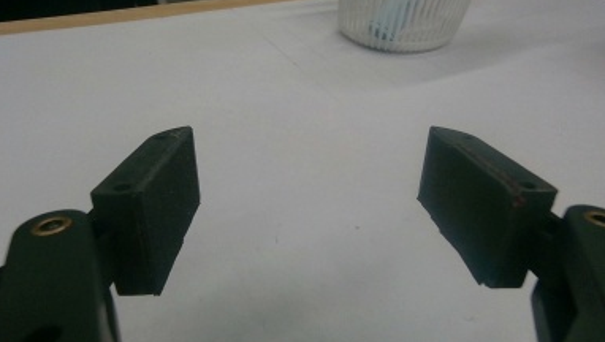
Pixel (350, 171) sits 209 mm from the camera.
The camera sees pixel (308, 317) at a depth of 141 mm.
The camera's distance to pixel (260, 288) comes out to 149 mm.
The direct distance between pixel (214, 254) and pixel (308, 317) works out to 52 mm.
